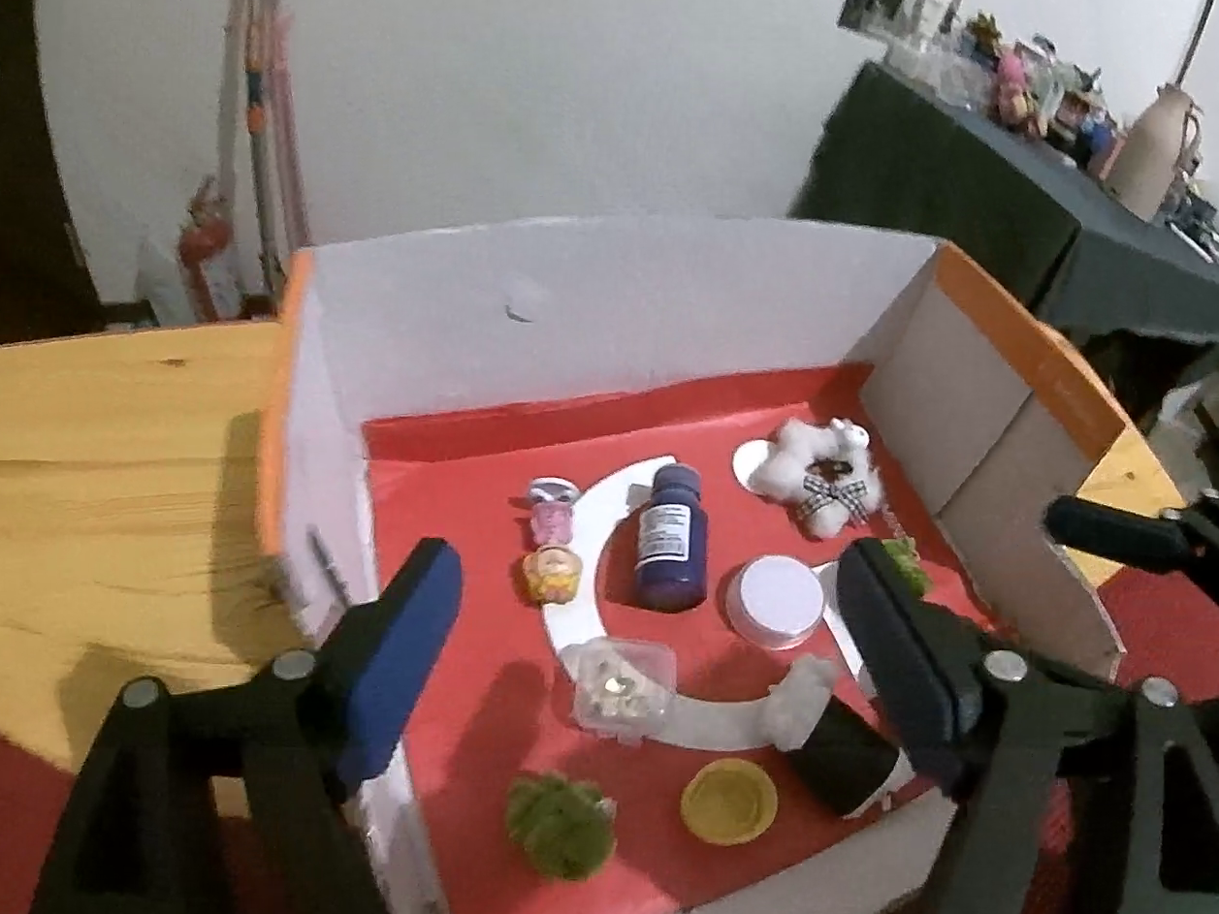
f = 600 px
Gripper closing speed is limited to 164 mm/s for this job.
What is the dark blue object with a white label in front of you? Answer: It is a small bottle with a cap.
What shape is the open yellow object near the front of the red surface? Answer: It is round, like a shallow cup.
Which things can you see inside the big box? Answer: Bottle, round white container, small figurines, clear case, yellow cup, green fuzzy ball, fluffy white item with a checked bow
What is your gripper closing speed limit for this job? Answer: 164 mm/s
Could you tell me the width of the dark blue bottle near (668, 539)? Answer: Measured across, the dark blue bottle near (668, 539) comes to 1.0 in.
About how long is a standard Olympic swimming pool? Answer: 50 metres
